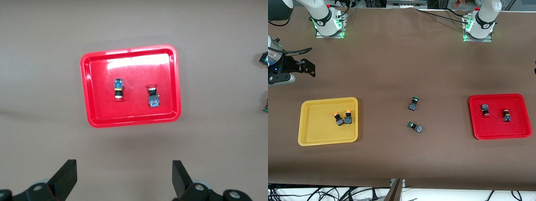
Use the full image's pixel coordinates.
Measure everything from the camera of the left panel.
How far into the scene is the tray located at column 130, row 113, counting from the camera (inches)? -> Approximately 23.6 inches.
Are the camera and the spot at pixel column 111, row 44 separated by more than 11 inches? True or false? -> True.
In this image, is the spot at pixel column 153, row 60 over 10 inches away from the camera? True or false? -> True.
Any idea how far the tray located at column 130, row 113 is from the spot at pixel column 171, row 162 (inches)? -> Approximately 9.6 inches.
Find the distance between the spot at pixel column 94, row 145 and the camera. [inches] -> Approximately 24.6 inches.
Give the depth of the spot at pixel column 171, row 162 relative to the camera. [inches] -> Approximately 24.4 inches.
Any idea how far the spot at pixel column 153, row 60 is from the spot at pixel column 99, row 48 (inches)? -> Approximately 7.6 inches.
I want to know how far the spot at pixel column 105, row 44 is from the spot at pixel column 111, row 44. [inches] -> Approximately 0.8 inches.
